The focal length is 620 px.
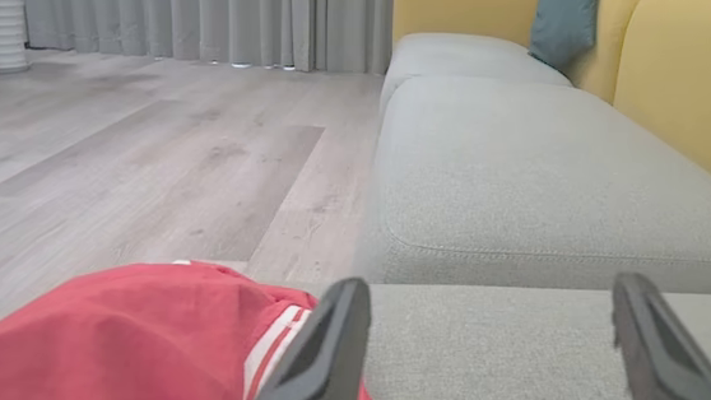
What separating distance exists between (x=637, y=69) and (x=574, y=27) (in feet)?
1.34

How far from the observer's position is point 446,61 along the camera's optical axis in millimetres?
1887

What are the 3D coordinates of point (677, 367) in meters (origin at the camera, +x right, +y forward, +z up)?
(0.041, 0.073, -0.021)

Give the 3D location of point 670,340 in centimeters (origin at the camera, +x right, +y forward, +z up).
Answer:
(4.3, 7.8, -1.9)

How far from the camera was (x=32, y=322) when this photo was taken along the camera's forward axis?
9.16 inches

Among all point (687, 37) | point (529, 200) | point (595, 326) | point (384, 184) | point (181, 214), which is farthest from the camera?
point (181, 214)

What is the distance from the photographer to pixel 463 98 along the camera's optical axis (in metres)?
1.29

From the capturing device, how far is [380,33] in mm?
3729

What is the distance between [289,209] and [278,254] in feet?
0.89

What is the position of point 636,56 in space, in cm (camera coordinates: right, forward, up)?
(68.4, 145.5, 35.7)

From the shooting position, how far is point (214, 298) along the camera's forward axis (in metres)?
0.31

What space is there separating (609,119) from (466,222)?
68.7 centimetres

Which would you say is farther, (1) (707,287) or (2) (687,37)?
(2) (687,37)

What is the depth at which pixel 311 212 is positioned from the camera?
65.48 inches

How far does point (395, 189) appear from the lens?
0.81 meters

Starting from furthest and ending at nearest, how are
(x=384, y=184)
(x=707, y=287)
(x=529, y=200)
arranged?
(x=384, y=184) > (x=529, y=200) > (x=707, y=287)

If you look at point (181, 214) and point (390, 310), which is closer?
point (390, 310)

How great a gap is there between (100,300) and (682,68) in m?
1.23

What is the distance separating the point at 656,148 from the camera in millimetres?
1016

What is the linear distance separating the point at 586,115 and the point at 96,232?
1.10m

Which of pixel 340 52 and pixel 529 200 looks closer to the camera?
pixel 529 200

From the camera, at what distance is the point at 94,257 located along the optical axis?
1.40m

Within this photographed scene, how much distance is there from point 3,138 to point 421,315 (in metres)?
2.11
